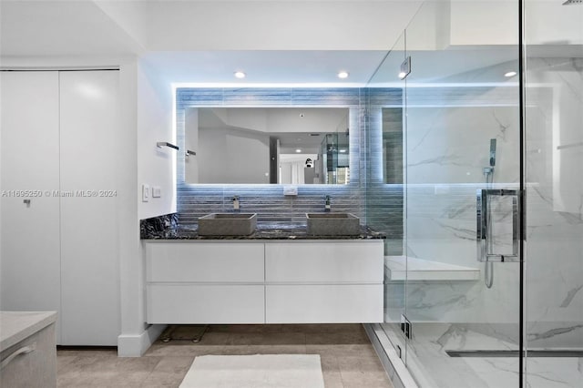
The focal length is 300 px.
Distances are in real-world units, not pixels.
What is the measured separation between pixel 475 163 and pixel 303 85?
75.7 inches

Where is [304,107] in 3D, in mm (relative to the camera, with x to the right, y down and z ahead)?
(130, -856, 2957)

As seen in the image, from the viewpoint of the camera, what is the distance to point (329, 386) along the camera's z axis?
73.3 inches

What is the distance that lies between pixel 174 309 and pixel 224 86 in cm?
204

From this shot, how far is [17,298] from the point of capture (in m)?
2.22

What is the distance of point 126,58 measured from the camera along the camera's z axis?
2170 millimetres

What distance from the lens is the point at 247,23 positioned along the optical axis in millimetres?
2143

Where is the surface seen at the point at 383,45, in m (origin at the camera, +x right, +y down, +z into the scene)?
(0.65, -1.06, 2.13)

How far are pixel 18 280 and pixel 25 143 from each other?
1012 mm

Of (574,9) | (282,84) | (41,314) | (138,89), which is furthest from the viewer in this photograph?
(282,84)

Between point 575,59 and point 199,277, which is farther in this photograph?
point 199,277

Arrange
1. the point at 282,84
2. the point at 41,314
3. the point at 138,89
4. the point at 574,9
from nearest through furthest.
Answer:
the point at 41,314, the point at 574,9, the point at 138,89, the point at 282,84

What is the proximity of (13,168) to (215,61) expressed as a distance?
1679 mm

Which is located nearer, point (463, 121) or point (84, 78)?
point (463, 121)

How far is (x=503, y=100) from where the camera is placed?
125 cm

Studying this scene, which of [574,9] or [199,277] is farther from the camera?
[199,277]

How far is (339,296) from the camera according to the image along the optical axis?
2215 mm

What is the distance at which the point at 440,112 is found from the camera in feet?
5.25

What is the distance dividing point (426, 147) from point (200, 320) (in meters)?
1.94

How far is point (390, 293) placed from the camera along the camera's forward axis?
86.2 inches

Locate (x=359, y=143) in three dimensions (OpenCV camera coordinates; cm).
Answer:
(67, -50, 296)

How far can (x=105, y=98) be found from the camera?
2217 mm

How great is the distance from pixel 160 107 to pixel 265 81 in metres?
0.95
